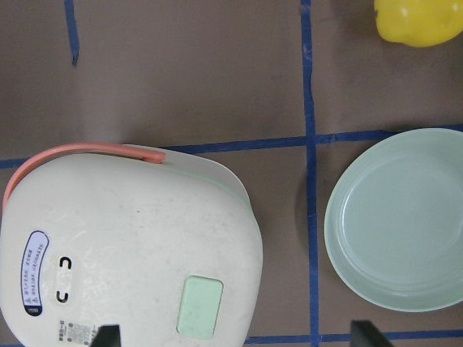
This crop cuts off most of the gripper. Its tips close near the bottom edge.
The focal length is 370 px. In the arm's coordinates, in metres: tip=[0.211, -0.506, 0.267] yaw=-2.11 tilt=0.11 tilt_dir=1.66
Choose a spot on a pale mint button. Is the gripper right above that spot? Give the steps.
Pale mint button: pixel (202, 291)
Spot straight below the gripper: (235, 263)
Offset right in the image ≈ -0.022 m
Offset up in the image ≈ -0.019 m
Image right, in the arm's axes = (cos(yaw), sin(yaw)) = (cos(-2.11), sin(-2.11)) = (-0.513, -0.858)
Image up, in the arm's axes = (-sin(yaw), cos(yaw)) = (0.858, -0.513)
Move = offset right · image right + offset up · image up = -0.022 · (-0.513, -0.858) + (-0.019) · (0.858, -0.513) = (-0.005, 0.029) m
New position = tip + move = (0.211, -0.506) + (-0.005, 0.029) = (0.206, -0.477) m
Distance to move = √((-0.005)² + 0.029²) = 0.029 m
Lined up (within 0.02 m)? 0.029 ≥ 0.02, so no
